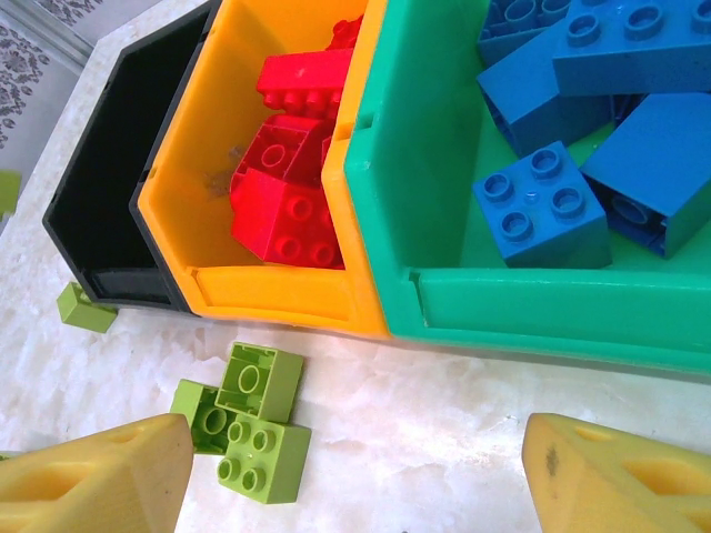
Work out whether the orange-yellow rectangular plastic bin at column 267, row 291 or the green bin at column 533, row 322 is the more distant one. orange-yellow rectangular plastic bin
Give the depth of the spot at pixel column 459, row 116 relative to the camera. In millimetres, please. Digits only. 185
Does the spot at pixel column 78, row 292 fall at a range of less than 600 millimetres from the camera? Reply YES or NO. YES.
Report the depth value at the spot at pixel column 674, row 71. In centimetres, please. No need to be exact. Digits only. 13
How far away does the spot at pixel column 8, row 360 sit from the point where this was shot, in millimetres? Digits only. 421
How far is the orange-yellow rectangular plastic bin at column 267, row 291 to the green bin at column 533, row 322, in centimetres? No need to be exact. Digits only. 11
